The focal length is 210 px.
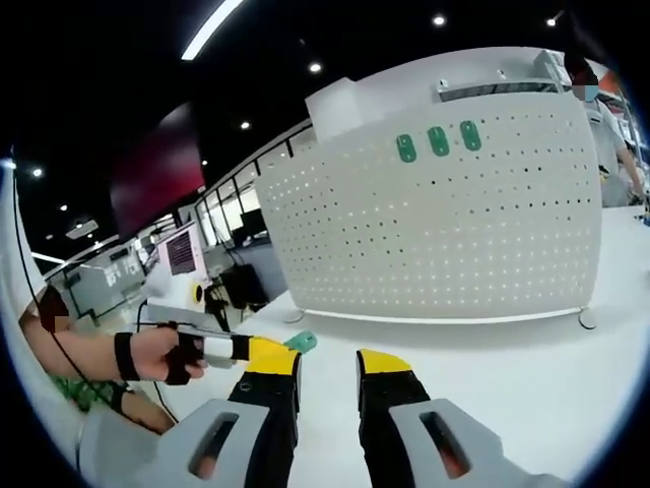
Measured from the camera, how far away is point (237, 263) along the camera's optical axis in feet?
8.961

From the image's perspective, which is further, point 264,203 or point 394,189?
point 264,203

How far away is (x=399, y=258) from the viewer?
0.363m

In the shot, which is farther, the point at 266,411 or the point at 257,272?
the point at 257,272

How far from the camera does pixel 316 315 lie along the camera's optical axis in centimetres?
53.5

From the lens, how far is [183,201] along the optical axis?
0.590 metres

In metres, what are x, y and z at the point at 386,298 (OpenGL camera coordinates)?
(0.115, -0.092, -0.407)

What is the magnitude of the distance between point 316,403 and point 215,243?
5928 millimetres

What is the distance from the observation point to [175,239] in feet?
2.386

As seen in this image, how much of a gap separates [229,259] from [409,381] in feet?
10.357

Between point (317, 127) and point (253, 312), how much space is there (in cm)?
257.8

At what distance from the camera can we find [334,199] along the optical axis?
39.2 cm

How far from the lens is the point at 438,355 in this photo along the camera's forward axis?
28.6 centimetres

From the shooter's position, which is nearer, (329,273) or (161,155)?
(329,273)

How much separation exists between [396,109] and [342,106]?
2.277 feet

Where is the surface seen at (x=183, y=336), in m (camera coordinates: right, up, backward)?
(-0.160, -0.093, -0.184)

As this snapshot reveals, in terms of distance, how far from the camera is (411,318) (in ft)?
1.293
